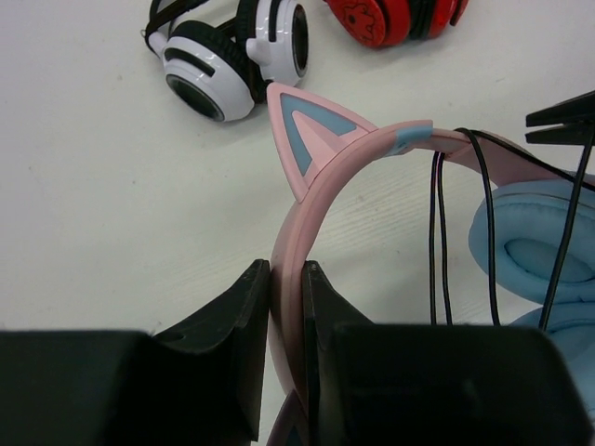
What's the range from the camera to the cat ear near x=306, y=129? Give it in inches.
Close to 6.1 in.
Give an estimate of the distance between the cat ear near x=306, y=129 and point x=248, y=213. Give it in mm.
The distance is about 233 mm.
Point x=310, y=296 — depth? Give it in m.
It's about 0.100 m away.
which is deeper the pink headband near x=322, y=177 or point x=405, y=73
point x=405, y=73
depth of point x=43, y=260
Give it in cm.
Approximately 37.9 cm.
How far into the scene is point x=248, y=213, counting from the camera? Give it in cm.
I'd say 37.9 cm.
